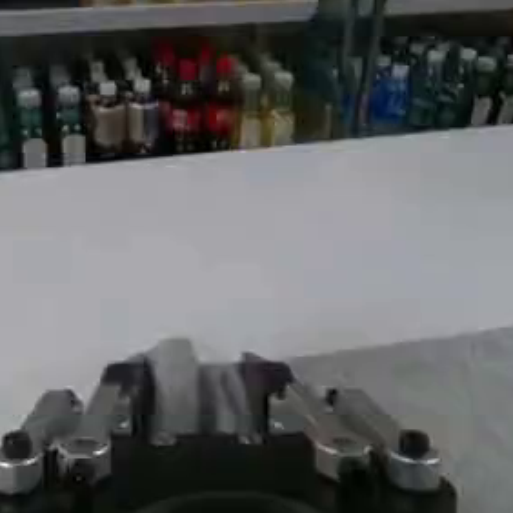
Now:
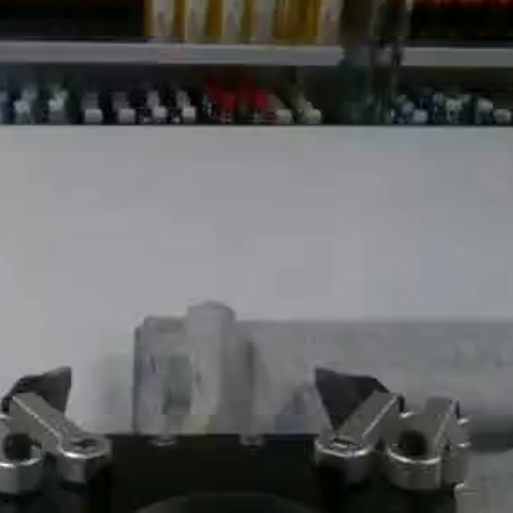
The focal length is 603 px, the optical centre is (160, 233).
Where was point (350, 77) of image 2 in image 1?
[323, 32]
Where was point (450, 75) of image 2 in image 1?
[424, 21]
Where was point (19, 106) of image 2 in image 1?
out of view
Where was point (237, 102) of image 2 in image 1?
[197, 71]
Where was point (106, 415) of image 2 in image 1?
out of view
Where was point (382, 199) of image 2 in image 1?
out of view
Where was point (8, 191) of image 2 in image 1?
out of view
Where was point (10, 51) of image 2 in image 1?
out of view
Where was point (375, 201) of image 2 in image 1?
out of view
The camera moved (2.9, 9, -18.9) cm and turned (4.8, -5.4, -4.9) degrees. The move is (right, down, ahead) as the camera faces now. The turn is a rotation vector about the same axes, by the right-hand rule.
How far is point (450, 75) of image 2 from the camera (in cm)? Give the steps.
Same point in image 1: (424, 21)
Lens distortion: small
Corrected for the turn = (424, 21) rotated by (-4.8, 5.4, 4.9) degrees = (503, 94)
Disparity in x = 503 - 450 = 53 px
Pixels from centre = 503 - 160 = 343 px
Depth = (focal length × move right - pixels from centre × move ahead) / disparity = (603 × 2.9 - 343 × (-18.9)) / 53 = (1748.7 - (-6482.7)) / 53 = 8231.4 / 53 = 155.3 cm
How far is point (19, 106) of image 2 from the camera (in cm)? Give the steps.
Same point in image 1: out of view, so can't triangulate
Depth by eye ≈ 128.1 cm
